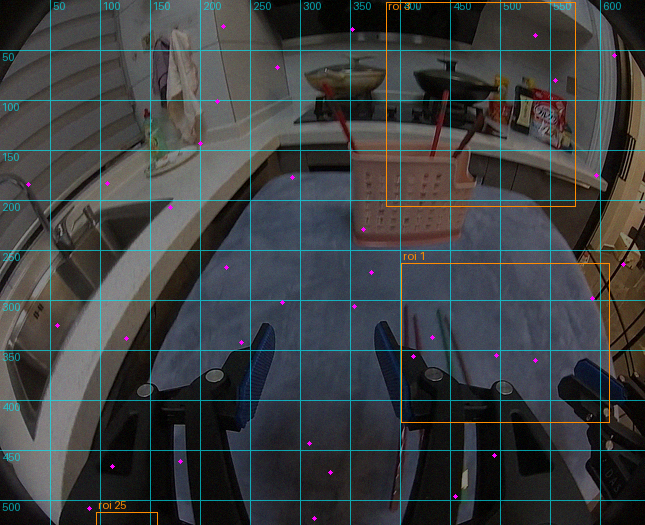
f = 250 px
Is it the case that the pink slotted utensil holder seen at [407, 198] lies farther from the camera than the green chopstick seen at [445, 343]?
Yes.
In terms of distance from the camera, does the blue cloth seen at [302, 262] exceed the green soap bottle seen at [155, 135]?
No.
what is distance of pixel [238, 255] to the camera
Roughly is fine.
39 centimetres.
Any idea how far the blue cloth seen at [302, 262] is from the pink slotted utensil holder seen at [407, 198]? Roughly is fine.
18 centimetres.
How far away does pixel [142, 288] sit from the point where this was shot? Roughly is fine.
29 centimetres.
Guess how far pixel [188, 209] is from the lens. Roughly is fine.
42 centimetres.
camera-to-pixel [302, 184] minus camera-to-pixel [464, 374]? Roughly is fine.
32 centimetres.
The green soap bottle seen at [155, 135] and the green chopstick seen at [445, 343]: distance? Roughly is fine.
107 centimetres.
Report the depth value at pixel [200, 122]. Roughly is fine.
69 centimetres.
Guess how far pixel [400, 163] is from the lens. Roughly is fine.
28 centimetres.
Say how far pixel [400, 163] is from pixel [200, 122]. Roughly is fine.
77 centimetres.
